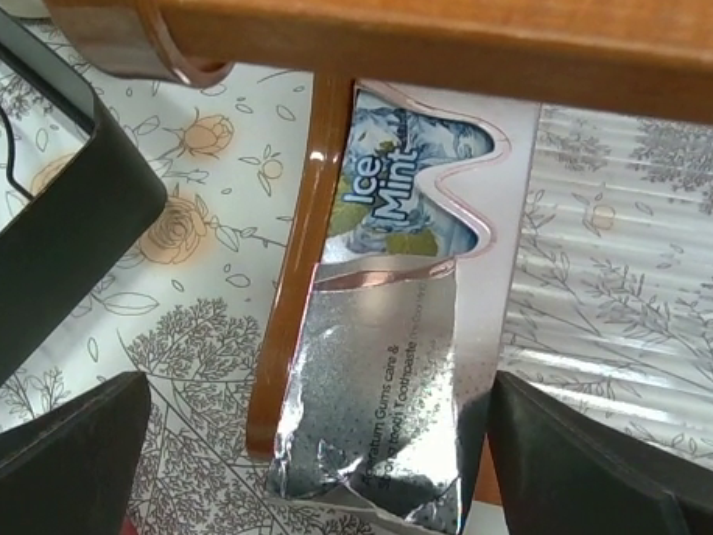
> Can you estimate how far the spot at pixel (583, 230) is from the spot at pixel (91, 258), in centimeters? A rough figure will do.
About 16cm, straight-line.
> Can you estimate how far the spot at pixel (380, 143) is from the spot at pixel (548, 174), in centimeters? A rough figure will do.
About 9cm, straight-line.
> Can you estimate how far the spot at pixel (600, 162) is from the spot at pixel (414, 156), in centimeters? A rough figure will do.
About 10cm, straight-line.
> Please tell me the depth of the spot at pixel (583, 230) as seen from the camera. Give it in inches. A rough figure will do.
The spot at pixel (583, 230) sits about 8in away.
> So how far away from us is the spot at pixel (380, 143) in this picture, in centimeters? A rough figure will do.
About 16cm from the camera.
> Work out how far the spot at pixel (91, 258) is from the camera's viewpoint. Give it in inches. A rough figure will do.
That's 7in.
